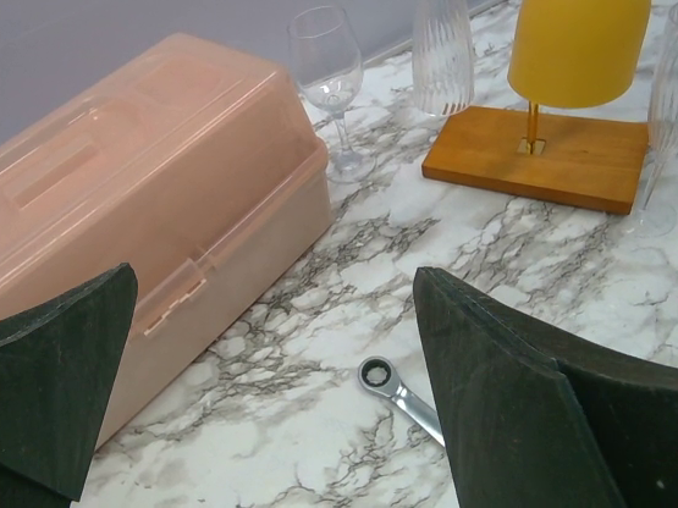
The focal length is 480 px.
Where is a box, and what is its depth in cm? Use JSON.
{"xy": [111, 202], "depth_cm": 35.7}
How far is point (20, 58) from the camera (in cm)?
57.9
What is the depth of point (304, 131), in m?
0.45
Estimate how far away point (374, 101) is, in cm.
69.8
